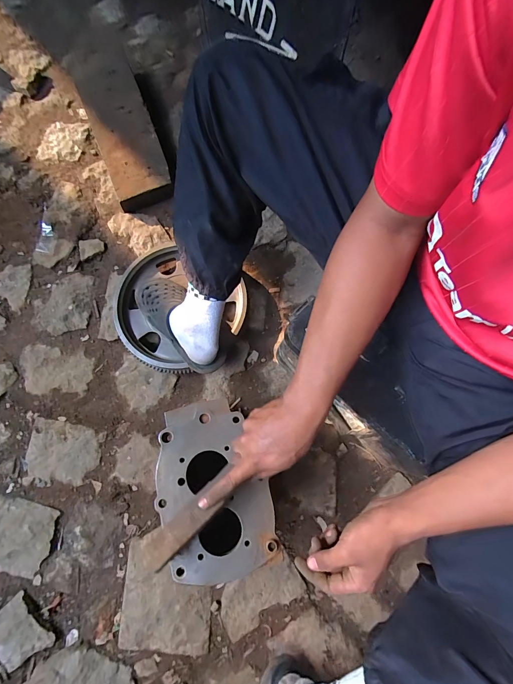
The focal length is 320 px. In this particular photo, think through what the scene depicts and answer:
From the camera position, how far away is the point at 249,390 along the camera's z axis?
0.77m

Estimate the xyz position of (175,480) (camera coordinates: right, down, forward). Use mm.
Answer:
(-122, 206, 479)

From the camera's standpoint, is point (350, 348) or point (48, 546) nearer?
point (350, 348)

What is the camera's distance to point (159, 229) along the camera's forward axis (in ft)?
2.80

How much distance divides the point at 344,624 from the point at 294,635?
0.333ft

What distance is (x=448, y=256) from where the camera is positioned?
289 millimetres

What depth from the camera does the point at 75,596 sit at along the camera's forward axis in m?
0.67

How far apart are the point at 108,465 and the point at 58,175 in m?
0.80

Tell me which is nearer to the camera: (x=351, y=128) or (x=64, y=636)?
(x=351, y=128)

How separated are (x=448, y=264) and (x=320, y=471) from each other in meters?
0.55

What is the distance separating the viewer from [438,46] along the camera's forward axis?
0.21 metres

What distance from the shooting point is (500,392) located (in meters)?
0.39

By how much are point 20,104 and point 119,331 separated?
2.639ft

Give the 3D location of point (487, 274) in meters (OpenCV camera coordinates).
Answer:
(0.176, -0.052, 0.257)

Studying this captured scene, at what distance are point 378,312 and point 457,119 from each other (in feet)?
0.60

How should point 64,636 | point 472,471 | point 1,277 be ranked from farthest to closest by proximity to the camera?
point 1,277
point 64,636
point 472,471

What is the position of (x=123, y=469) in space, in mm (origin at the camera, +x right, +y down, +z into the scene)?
(-303, 287, 722)

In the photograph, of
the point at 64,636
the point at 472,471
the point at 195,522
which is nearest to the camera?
the point at 472,471

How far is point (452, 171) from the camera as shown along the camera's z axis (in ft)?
0.84

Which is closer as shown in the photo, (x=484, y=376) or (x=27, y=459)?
(x=484, y=376)

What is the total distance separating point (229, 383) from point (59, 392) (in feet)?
1.34

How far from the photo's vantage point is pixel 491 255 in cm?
24.1

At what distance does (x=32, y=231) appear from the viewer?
2.792ft
